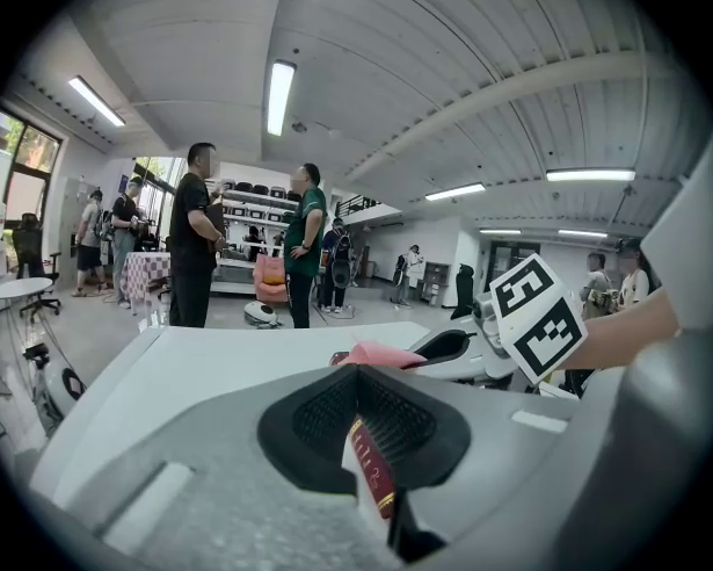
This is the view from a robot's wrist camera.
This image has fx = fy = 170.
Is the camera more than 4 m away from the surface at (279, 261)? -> No
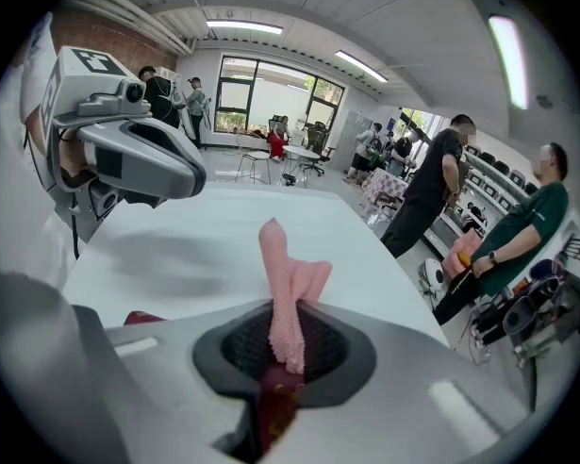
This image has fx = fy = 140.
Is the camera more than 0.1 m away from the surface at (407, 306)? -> Yes
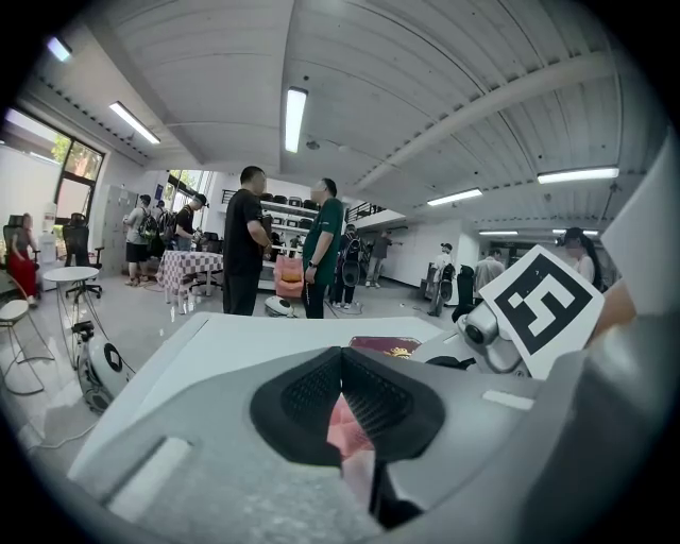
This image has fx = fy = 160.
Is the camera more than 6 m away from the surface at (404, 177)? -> No
